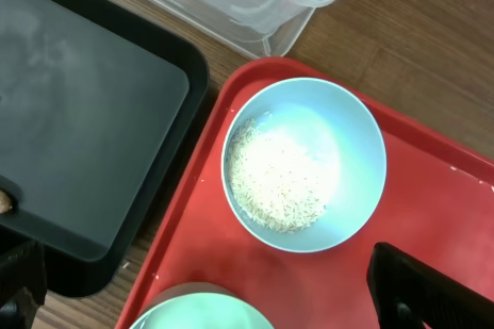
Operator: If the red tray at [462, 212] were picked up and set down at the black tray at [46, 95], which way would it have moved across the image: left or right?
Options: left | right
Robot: left
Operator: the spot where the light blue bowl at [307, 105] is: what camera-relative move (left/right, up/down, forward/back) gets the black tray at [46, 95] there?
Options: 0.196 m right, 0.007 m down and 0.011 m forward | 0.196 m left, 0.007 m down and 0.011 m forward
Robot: 0.196 m right, 0.007 m down and 0.011 m forward
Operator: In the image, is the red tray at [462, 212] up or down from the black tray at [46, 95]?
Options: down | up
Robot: down
